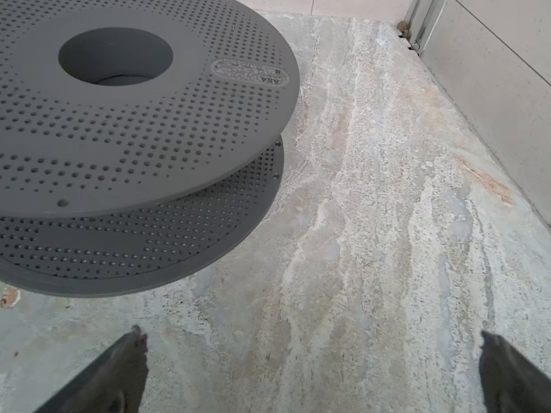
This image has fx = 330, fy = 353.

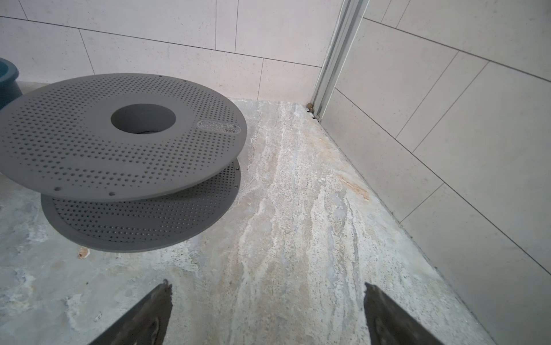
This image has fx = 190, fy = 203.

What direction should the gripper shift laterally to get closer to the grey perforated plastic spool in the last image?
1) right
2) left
2
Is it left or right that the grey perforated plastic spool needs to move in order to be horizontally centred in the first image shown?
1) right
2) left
1
